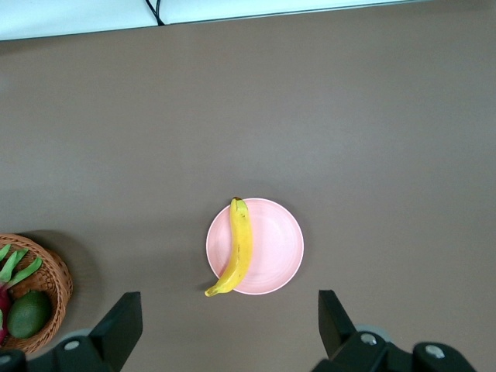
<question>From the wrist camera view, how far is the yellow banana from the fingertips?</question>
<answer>Roughly 43.1 centimetres.</answer>
